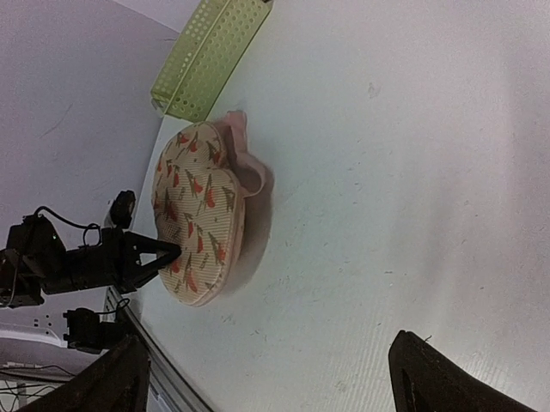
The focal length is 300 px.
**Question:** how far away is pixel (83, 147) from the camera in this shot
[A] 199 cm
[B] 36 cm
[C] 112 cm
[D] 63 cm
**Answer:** D

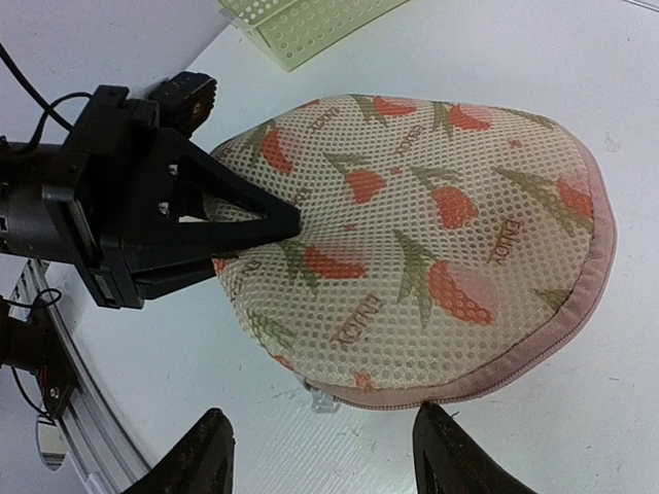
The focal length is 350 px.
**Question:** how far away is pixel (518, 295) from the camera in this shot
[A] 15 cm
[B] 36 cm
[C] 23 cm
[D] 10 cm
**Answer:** D

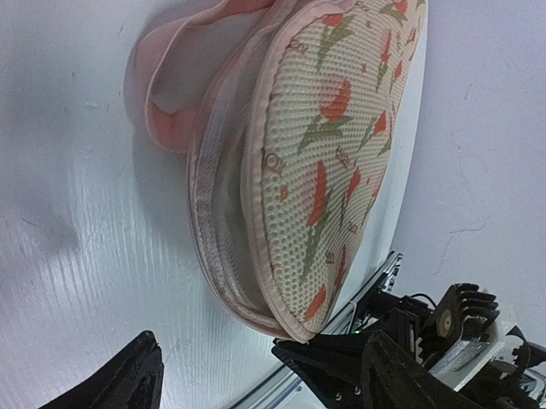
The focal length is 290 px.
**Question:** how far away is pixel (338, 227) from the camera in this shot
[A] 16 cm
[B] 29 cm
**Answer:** A

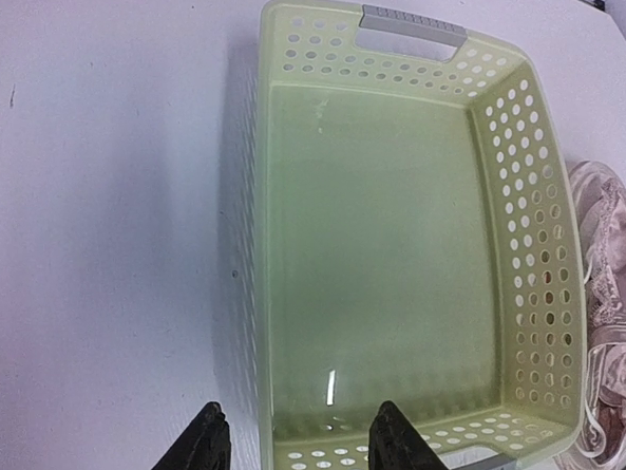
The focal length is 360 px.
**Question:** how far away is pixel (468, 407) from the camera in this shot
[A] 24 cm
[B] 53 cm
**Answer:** A

